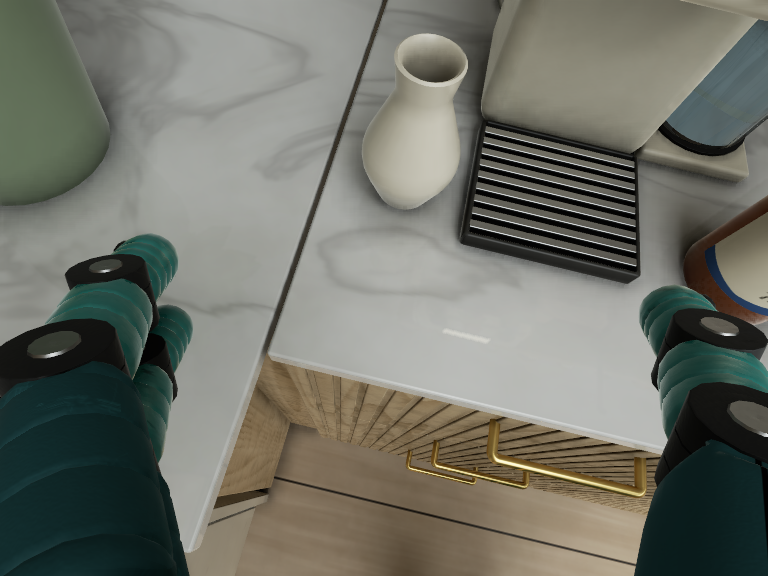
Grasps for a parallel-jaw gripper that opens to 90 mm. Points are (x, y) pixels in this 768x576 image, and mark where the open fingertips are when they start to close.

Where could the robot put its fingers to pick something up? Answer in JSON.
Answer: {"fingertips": [[372, 95], [469, 117]]}

